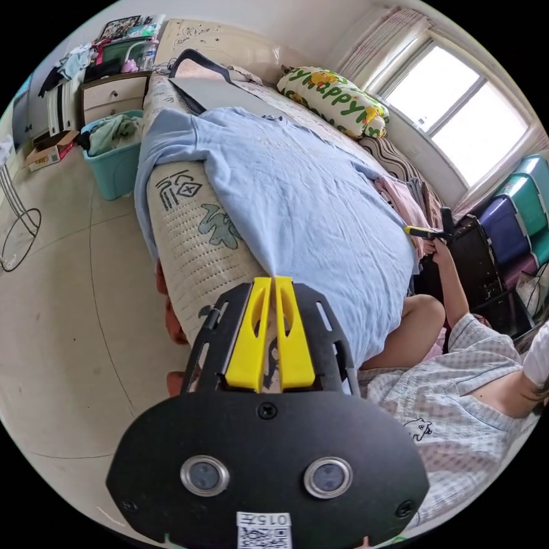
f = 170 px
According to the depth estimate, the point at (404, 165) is 1030 mm from the camera.
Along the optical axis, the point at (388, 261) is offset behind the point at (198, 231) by 120 mm.
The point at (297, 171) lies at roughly 310 mm from the camera.
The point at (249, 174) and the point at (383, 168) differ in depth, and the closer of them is the point at (249, 174).
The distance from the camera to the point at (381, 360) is 482 mm.
